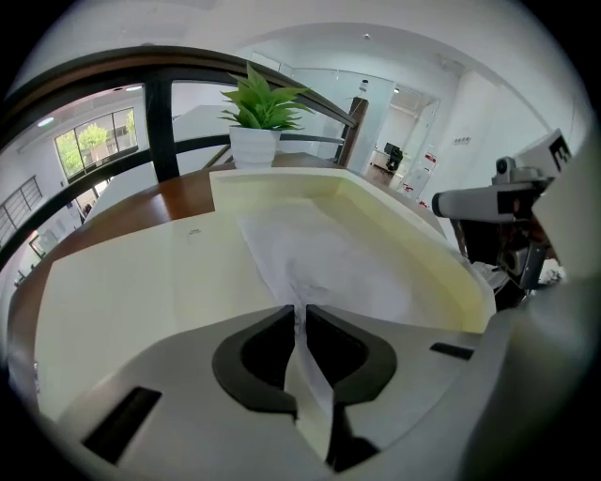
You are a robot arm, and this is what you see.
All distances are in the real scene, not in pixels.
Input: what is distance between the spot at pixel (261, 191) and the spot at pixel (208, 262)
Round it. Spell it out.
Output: Twelve centimetres.
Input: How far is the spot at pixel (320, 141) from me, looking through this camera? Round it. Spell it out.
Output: Eighty-four centimetres.
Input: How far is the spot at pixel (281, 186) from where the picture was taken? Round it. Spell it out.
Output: Nineteen centimetres.
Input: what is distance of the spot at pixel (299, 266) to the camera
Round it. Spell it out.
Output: Fourteen centimetres.
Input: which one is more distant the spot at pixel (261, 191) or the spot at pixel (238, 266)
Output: The spot at pixel (261, 191).
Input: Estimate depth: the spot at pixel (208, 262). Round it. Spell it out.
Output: Twelve centimetres.
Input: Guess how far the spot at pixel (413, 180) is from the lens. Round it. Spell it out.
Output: One hundred ninety-eight centimetres.
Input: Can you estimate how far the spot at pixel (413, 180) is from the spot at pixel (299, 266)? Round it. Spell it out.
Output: Two hundred ninety-one centimetres.
